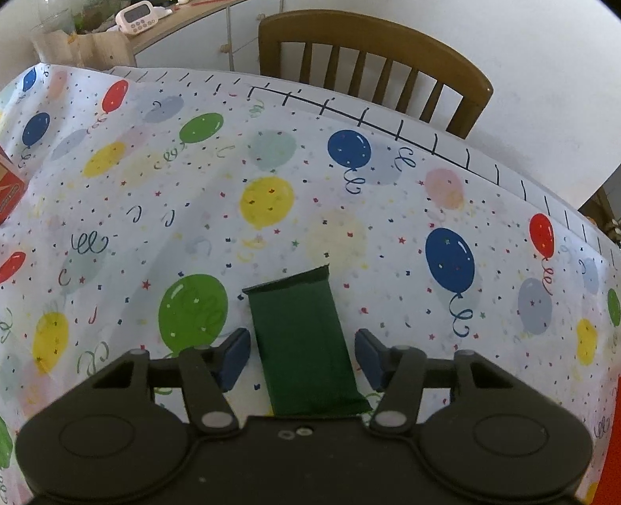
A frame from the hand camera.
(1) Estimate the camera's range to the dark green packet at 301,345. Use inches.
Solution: 6.1 inches
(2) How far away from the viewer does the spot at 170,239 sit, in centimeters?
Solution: 18.6 centimeters
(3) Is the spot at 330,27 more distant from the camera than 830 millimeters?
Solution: No
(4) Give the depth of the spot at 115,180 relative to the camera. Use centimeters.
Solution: 21.2 centimeters
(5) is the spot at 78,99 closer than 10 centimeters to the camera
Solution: No
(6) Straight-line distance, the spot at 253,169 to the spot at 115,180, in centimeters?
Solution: 12.6 centimeters
